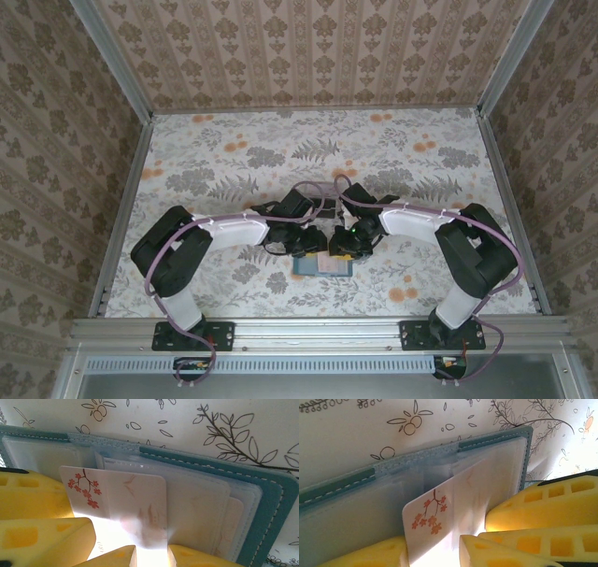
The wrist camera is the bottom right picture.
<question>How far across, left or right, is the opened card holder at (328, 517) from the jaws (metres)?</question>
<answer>Left 0.036 metres.</answer>
